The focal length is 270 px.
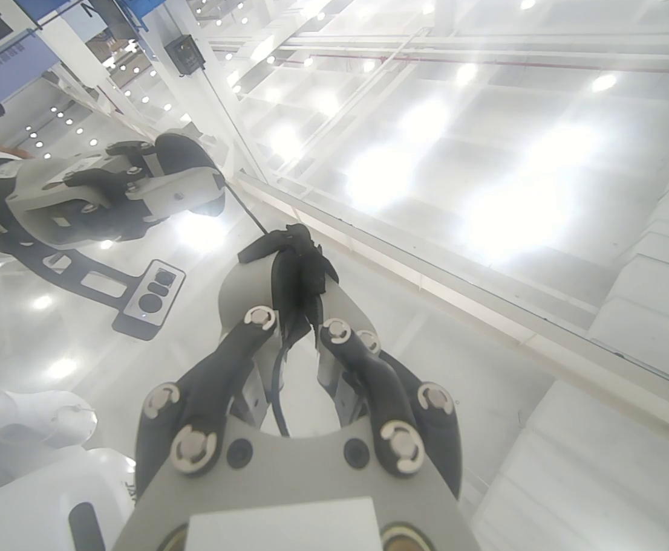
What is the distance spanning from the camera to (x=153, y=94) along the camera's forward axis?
17.149 ft

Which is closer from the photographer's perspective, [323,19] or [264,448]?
[264,448]

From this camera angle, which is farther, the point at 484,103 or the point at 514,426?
the point at 484,103

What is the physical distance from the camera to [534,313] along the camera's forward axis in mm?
3686

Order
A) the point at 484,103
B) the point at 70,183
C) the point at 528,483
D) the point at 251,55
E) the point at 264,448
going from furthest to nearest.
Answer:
the point at 251,55, the point at 484,103, the point at 528,483, the point at 70,183, the point at 264,448

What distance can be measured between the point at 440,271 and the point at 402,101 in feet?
9.868

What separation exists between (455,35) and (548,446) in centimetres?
588.3

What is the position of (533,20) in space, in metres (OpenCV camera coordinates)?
(2.727, -3.576, 3.914)

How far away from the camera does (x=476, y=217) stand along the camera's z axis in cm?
400.2

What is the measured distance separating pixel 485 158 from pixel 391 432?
478.1 centimetres

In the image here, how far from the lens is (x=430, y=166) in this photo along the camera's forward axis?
430.9cm

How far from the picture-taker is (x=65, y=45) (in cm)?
377.1

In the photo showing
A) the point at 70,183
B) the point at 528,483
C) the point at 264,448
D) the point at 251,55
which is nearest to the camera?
the point at 264,448

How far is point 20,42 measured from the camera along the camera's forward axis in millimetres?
3361

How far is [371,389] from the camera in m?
0.077

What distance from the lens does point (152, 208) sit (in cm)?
14.5

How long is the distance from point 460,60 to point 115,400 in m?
7.556

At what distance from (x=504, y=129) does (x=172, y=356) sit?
6026mm

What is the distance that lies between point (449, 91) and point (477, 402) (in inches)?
180.07

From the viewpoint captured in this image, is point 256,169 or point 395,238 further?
point 256,169

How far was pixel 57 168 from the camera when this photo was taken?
147 mm

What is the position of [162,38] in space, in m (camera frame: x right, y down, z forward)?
(-2.879, -3.947, 3.960)

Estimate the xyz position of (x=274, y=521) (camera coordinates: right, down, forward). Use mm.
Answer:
(-12, 47, 54)
